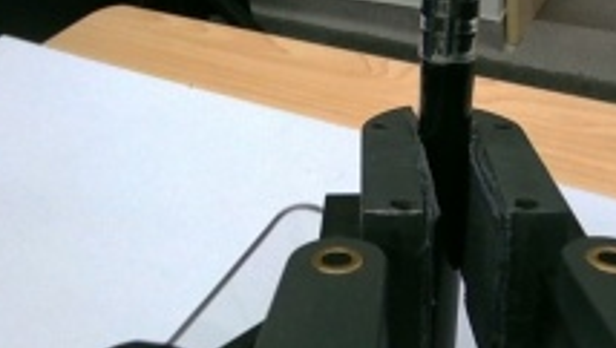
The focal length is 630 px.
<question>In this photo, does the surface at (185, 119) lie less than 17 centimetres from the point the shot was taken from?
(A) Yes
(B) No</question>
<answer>B</answer>
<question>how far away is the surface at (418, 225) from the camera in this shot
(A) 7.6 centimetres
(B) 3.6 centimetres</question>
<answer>A</answer>
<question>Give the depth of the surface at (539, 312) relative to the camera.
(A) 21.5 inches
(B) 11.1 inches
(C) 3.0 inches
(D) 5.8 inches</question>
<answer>C</answer>
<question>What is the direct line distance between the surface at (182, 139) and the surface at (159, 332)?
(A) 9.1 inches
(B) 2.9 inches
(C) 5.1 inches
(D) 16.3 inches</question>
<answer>C</answer>
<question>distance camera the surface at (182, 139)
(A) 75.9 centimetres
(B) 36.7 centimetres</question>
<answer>B</answer>
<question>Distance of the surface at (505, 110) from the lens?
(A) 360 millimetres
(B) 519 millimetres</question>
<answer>A</answer>
